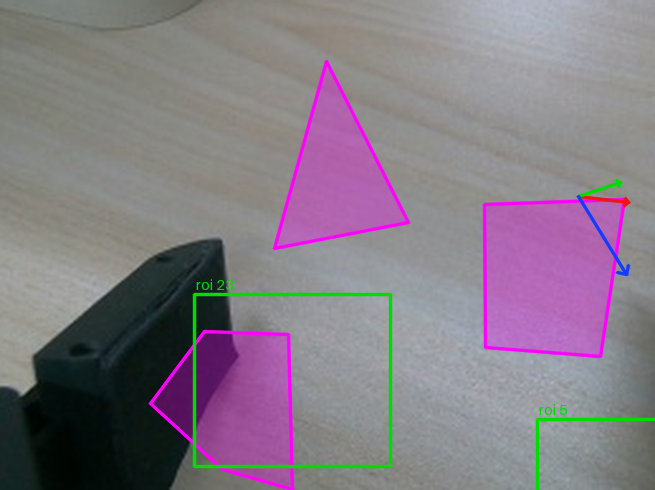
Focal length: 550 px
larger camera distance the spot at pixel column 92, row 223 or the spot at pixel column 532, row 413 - The spot at pixel column 92, row 223
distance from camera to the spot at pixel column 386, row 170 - 11.9 cm
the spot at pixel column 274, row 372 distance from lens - 10.3 cm
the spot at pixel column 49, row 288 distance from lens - 11.6 cm
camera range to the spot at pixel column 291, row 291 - 10.9 cm
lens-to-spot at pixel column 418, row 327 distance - 10.3 cm
